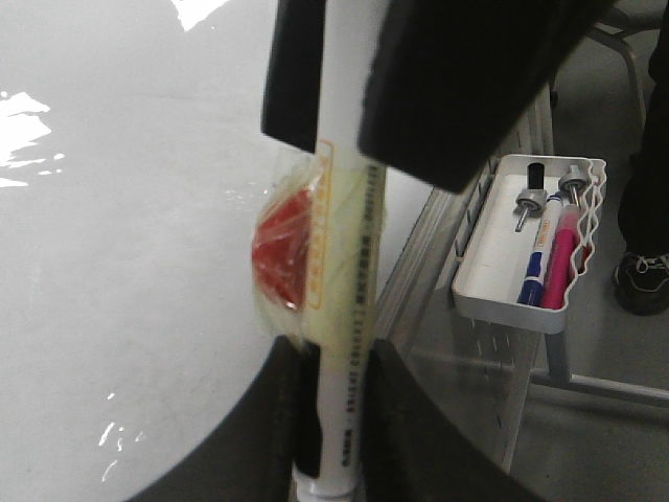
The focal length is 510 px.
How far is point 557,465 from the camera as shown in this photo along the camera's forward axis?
993mm

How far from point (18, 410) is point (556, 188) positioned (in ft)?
1.572

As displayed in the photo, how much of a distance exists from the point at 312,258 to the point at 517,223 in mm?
433

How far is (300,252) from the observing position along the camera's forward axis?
0.112 m

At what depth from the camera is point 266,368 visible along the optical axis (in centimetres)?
9.7

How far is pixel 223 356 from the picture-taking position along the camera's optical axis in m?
0.188

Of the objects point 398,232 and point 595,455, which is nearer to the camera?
point 398,232

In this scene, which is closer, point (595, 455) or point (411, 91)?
point (411, 91)

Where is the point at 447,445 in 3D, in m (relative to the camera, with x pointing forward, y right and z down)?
(0.075, 0.016, 0.031)

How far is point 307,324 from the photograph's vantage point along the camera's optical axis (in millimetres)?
101

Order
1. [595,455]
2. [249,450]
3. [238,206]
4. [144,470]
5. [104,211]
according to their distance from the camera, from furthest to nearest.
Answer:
[595,455] → [238,206] → [104,211] → [144,470] → [249,450]

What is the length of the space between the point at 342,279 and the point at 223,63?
0.191 metres

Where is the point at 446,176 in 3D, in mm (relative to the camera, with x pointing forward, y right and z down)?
(86, 19, -9)

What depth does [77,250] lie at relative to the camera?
18.2 cm

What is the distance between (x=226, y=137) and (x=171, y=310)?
8.6cm

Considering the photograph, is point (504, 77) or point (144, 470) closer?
point (504, 77)

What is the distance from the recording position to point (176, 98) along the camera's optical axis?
231 mm

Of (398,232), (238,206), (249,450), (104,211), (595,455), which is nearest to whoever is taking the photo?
(249,450)

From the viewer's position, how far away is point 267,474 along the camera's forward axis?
0.216 feet

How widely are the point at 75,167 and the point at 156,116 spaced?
0.042 metres

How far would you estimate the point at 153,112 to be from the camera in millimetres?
222

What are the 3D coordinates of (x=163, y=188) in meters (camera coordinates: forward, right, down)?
(0.208, -0.069, -0.017)

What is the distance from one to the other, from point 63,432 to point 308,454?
9.4 centimetres
